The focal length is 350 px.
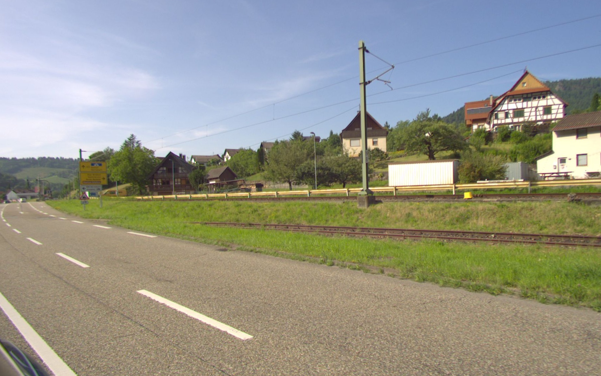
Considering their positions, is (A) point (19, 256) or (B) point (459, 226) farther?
(B) point (459, 226)

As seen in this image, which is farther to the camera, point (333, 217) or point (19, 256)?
point (333, 217)

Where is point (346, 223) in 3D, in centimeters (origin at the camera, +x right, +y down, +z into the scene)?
(206, 153, 1541)

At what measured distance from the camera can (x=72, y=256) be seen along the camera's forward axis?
9.66 metres

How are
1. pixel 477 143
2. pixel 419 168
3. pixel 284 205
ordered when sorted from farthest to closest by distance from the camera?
1. pixel 477 143
2. pixel 419 168
3. pixel 284 205

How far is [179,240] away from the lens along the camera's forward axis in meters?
13.0

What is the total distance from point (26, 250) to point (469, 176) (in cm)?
2787

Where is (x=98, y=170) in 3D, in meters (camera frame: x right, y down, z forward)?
(-20.03, -1.66, 35.18)

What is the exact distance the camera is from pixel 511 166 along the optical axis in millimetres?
37725

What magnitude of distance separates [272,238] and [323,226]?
425 centimetres

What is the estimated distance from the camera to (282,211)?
18662 millimetres

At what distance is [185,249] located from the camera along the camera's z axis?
1061 cm

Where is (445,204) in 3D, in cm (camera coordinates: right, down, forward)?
(598, 66, 1425)

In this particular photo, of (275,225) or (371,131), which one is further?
(371,131)

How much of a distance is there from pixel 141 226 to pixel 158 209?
1011 centimetres

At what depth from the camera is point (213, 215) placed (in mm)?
21886

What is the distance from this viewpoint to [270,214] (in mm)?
18863

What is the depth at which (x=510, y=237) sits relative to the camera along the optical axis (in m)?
10.4

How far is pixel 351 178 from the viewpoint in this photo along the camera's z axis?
47.4 m

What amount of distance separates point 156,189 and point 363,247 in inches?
2747

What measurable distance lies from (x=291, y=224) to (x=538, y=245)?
10.7 metres

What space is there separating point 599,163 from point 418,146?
19.0 m

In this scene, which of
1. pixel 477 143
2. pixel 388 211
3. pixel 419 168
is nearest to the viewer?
pixel 388 211
